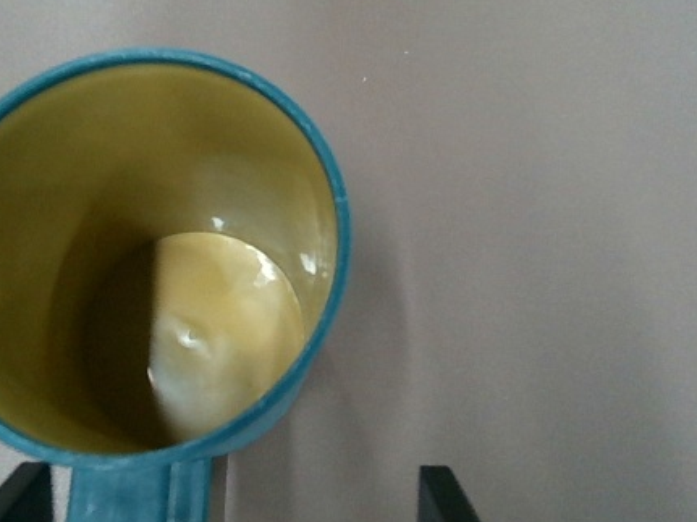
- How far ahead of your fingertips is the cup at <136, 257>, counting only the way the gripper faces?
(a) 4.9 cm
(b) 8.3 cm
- (a) 4.9 cm
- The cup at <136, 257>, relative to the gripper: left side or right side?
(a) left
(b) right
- (a) left
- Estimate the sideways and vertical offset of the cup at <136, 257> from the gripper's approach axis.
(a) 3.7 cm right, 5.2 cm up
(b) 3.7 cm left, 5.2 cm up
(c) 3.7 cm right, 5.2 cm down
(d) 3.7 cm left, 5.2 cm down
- (b) 3.7 cm left, 5.2 cm up
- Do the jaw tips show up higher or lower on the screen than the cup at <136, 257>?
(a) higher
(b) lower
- (b) lower
